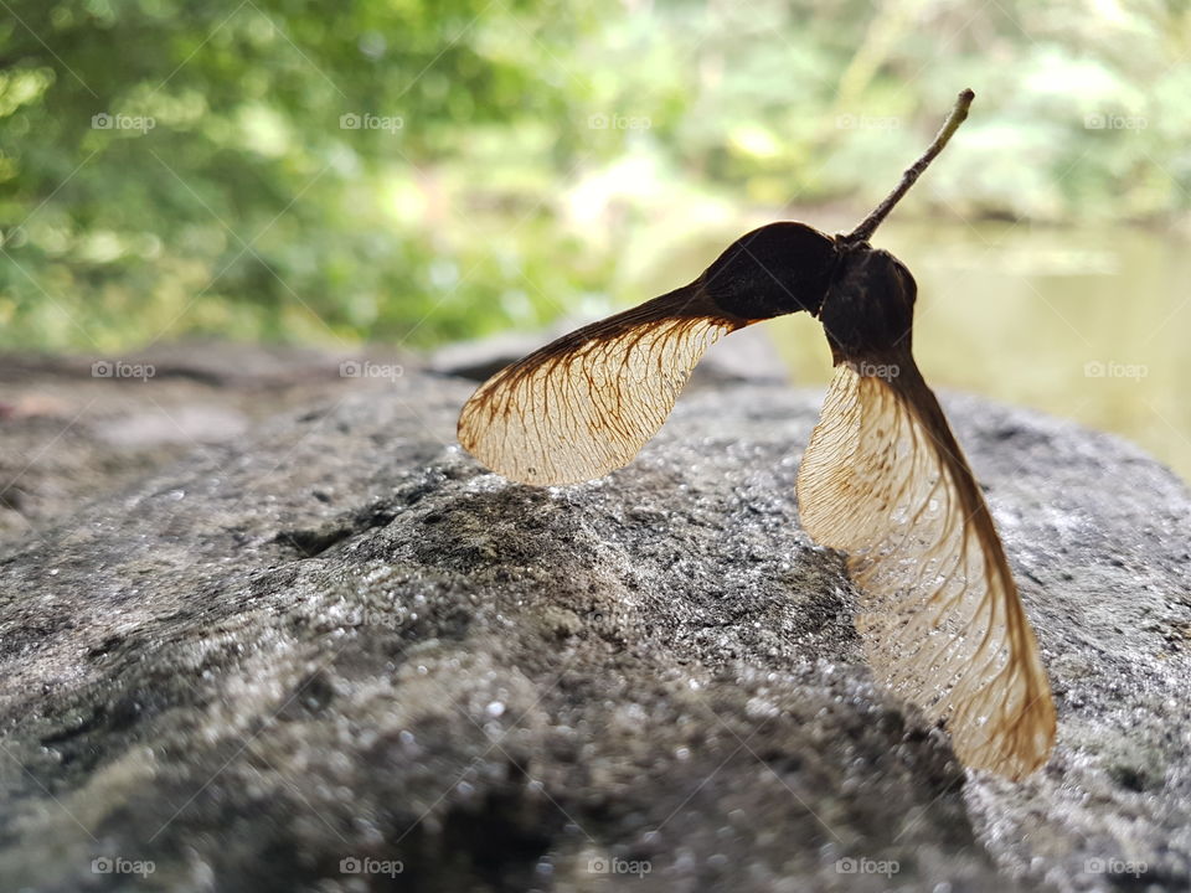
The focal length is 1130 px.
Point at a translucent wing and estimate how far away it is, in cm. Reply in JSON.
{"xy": [924, 564], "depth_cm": 7.5}
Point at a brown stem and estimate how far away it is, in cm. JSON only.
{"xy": [914, 170], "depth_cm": 7.9}
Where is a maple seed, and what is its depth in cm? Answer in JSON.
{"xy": [841, 473], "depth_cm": 8.4}
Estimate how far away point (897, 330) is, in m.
0.078
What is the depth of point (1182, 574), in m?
0.095
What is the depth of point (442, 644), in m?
0.073
